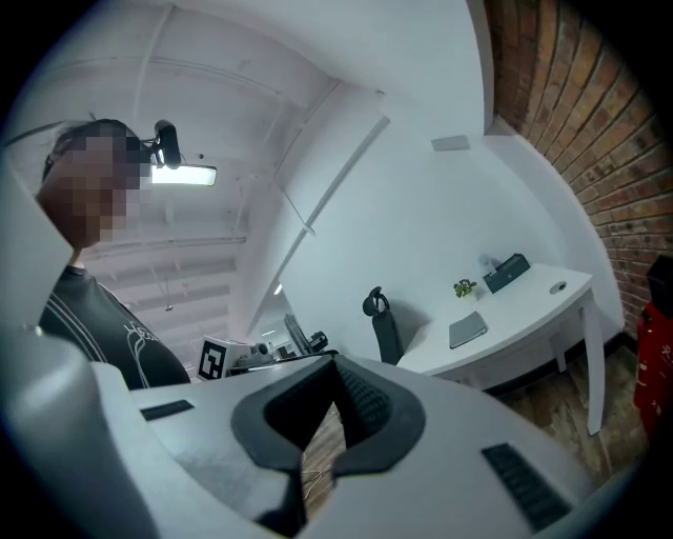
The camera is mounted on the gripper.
In terms of depth, which comes first from the camera: pixel (425, 136) or pixel (313, 160)?
Pixel (425, 136), it seems.
In terms of depth, which comes first from the camera: pixel (363, 166) or pixel (199, 221)?
Pixel (363, 166), it seems.
In terms of depth, which comes first from the camera: pixel (326, 292) or pixel (202, 244)?
Pixel (326, 292), it seems.
Determine the distance from pixel (363, 166) to pixel (313, 160).
Approximately 0.60 meters.
Can you measure pixel (199, 221) to pixel (417, 139)?
I get 3.03 meters.
Is pixel (417, 139) less than 0.4 meters out from the lens? Reply YES or NO.
NO
Could you work out the distance between pixel (425, 136) and pixel (326, 292)?
approx 1.54 meters
